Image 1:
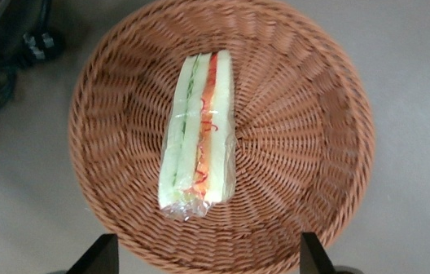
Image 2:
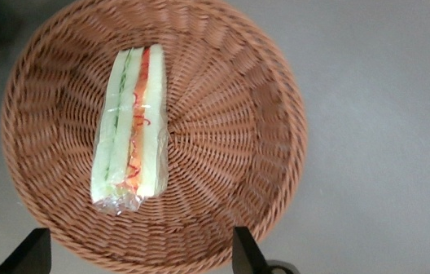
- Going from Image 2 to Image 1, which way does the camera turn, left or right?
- Left
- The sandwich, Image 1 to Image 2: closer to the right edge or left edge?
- Left edge
